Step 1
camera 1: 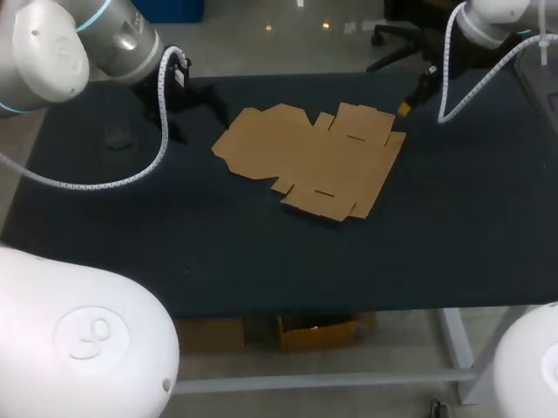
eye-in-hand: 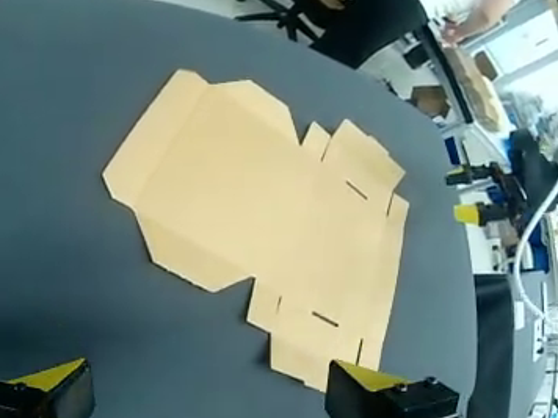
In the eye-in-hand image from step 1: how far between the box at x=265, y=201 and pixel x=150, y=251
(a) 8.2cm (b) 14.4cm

(b)

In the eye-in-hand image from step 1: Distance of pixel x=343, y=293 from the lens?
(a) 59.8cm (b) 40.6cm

(b)

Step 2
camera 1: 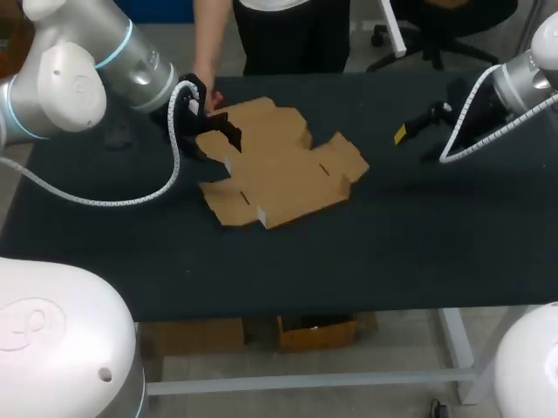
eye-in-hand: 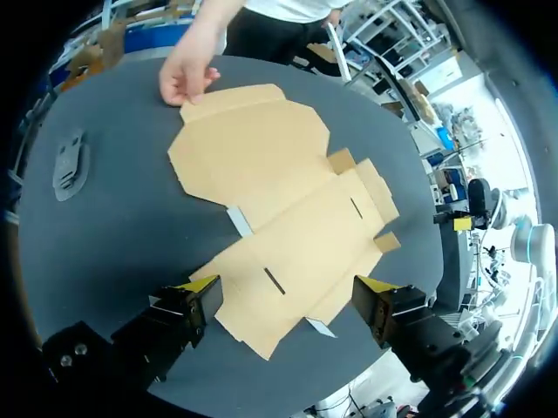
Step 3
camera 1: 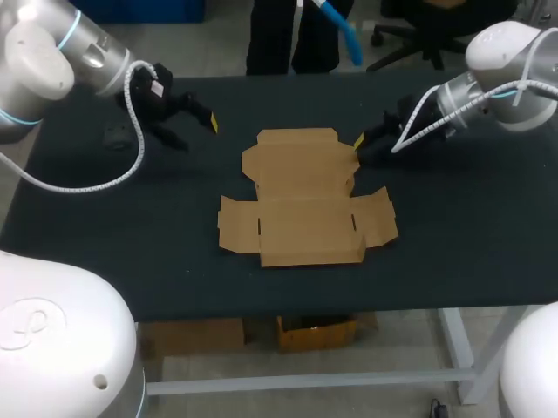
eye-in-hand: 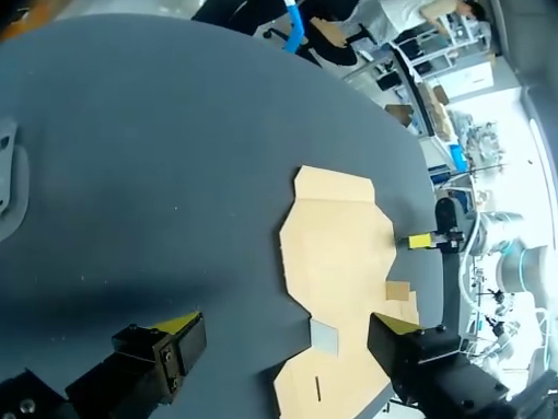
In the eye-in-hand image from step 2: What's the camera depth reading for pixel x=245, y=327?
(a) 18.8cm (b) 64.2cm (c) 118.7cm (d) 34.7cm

(a)

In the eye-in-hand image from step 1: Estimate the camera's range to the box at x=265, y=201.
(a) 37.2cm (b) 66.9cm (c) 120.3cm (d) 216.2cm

(a)

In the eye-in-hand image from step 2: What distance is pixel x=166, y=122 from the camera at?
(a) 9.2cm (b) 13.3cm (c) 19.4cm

(c)

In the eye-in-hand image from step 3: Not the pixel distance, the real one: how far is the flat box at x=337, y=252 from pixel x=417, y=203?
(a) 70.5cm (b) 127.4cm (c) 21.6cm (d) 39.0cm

(d)

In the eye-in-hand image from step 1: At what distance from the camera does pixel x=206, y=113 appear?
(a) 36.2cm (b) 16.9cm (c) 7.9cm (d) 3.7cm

(a)

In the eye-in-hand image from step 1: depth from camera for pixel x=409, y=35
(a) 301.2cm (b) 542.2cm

(a)

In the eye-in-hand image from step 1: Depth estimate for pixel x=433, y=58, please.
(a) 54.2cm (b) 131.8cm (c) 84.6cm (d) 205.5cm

(b)

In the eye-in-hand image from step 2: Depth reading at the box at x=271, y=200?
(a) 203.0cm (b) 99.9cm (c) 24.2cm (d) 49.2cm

(c)

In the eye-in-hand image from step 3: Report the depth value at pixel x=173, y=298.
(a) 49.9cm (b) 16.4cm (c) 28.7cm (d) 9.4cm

(b)

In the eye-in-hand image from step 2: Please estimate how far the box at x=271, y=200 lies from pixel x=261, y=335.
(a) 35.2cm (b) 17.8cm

(b)

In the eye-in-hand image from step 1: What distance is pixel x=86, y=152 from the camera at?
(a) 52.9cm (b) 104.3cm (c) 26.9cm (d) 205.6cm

(c)

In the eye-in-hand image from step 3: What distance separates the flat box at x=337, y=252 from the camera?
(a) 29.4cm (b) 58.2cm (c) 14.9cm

(a)

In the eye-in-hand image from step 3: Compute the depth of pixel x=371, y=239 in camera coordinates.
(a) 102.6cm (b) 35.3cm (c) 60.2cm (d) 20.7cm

(b)

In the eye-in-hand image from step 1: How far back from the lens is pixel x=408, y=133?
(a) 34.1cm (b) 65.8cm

(b)

